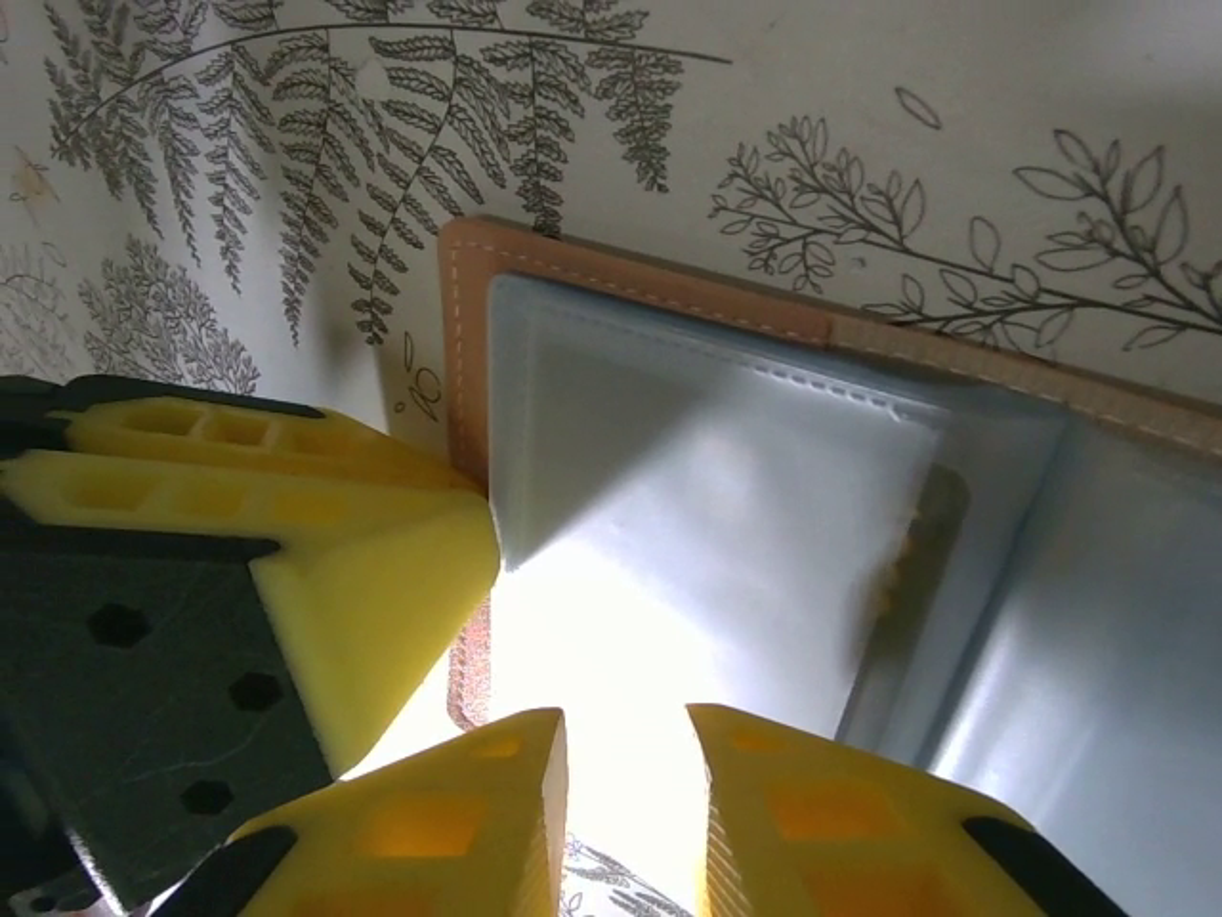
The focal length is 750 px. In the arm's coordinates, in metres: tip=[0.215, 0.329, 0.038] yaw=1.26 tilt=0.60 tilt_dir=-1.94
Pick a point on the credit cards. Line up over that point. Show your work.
Credit cards: at (921, 545)
Spot straight below the gripper: (697, 660)
Error right in the image: about 0.027 m
Error up in the image: about 0.028 m
Image right, in the arm's axes = (cos(yaw), sin(yaw)) = (cos(1.26), sin(1.26)) = (0.306, 0.952)
Image up, in the arm's axes = (-sin(yaw), cos(yaw)) = (-0.952, 0.306)
Move = error right * image right + error up * image up = 0.027 * (0.306, 0.952) + 0.028 * (-0.952, 0.306) = (-0.018, 0.034) m
New position = tip + move = (0.215, 0.329) + (-0.018, 0.034) = (0.197, 0.363) m
Distance to move = sqrt((-0.018)^2 + 0.034^2) = 0.038 m
Lined up before moving (within 0.02 m)? 0.038 >= 0.02, so no
